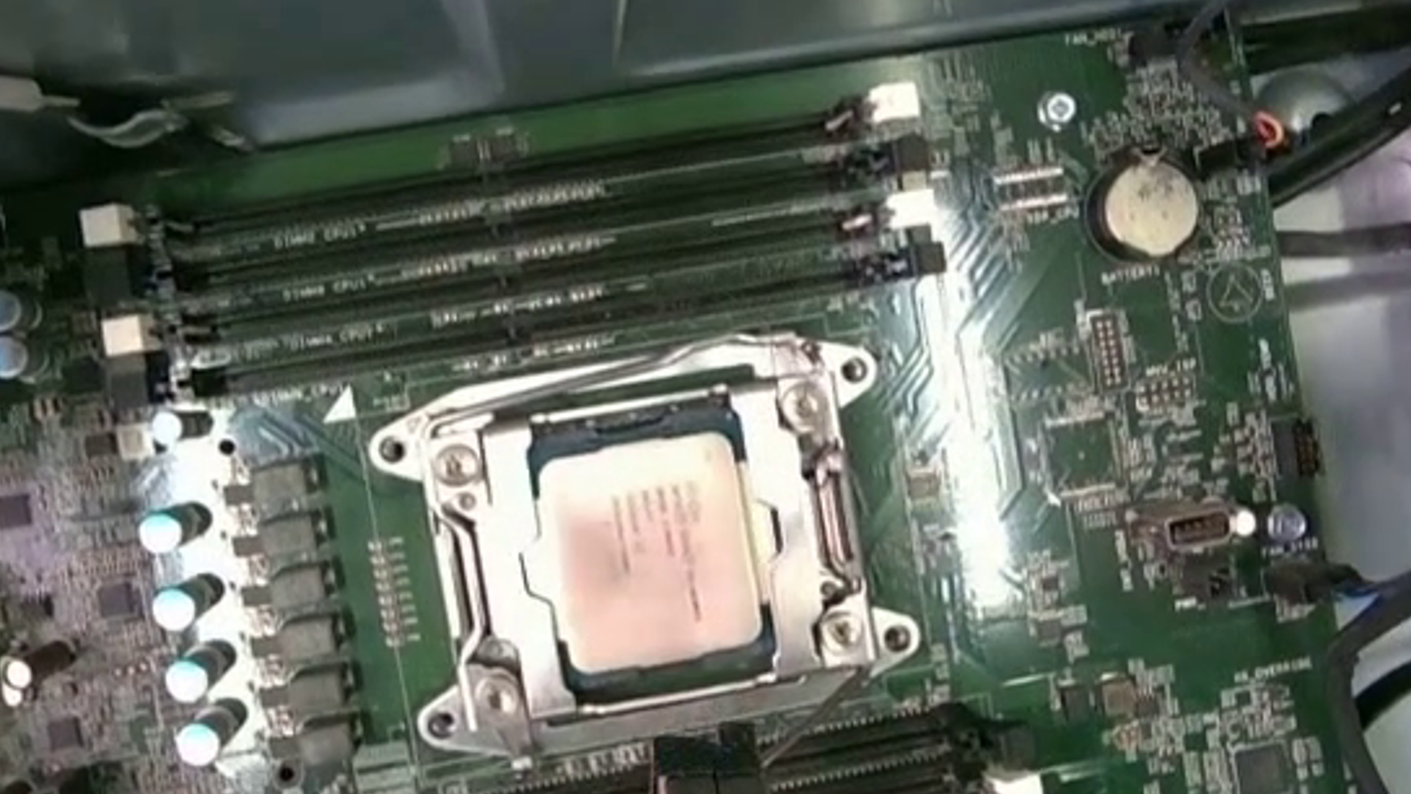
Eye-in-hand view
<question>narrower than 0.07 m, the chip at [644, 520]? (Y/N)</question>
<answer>Y</answer>
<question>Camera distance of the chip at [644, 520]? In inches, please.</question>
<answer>Around 7.9 in</answer>
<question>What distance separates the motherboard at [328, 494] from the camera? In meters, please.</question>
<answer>Around 0.204 m</answer>
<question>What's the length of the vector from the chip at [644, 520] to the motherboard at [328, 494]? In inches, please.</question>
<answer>Around 2.5 in</answer>
